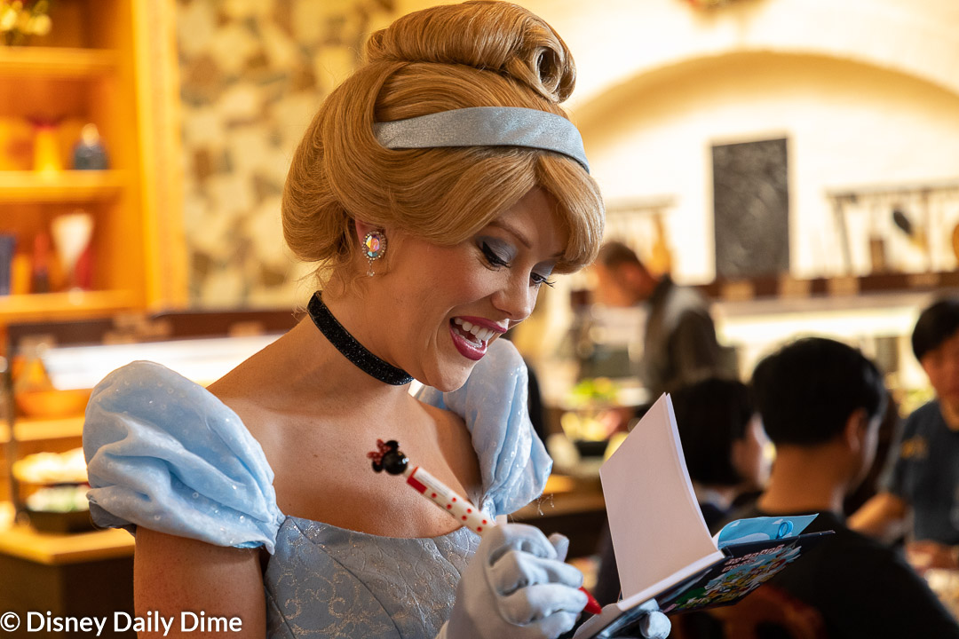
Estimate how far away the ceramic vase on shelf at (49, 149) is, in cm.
453.5
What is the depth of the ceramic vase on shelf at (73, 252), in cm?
468.0
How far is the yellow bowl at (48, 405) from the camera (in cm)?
340.0
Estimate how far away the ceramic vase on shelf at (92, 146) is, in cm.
464.5
